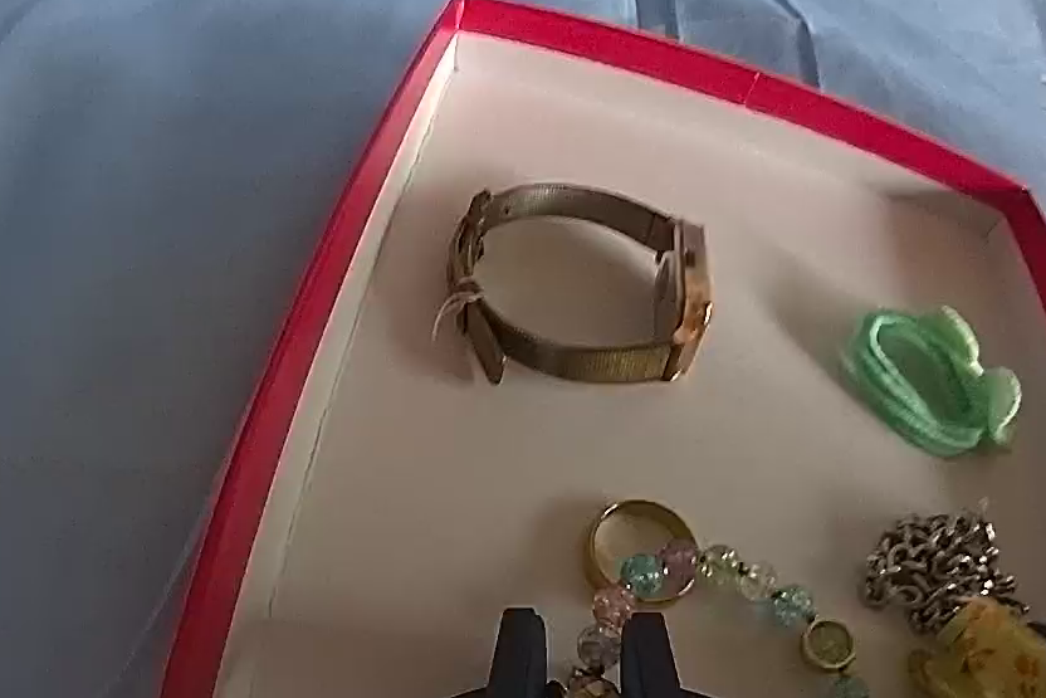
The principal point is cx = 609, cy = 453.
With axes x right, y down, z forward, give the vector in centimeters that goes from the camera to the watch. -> (-1.8, -2.2, 16.3)
